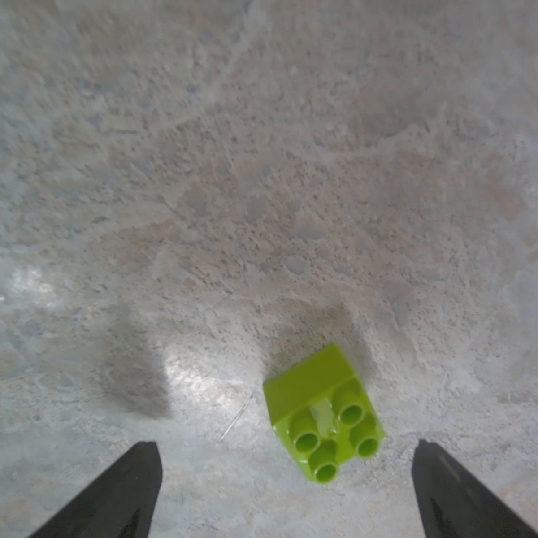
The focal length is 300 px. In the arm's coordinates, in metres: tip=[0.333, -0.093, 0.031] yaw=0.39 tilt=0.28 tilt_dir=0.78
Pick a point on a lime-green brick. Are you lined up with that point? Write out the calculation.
Lime-green brick: pixel (325, 424)
Where the gripper would land: (275, 406)
Error right in the image ~ 0.013 m
Error up in the image ~ 0.007 m, after correcting for the viewing angle (in raw pixels, the point is below the landing spot)
Image right, in the arm's axes = (cos(yaw), sin(yaw)) = (cos(0.39), sin(0.39)) = (0.925, 0.380)
Image up, in the arm's axes = (-sin(yaw), cos(yaw)) = (-0.380, 0.925)
Move = error right * image right + error up * image up = 0.013 * (0.925, 0.380) + 0.007 * (-0.380, 0.925) = (0.009, 0.011) m
Target = tip + move = (0.333, -0.093) + (0.009, 0.011) = (0.342, -0.082) m
Length of the move = sqrt(0.009**2 + 0.011**2) = 0.014 m
Lined up (within 0.02 m)? 0.014 < 0.02, so yes
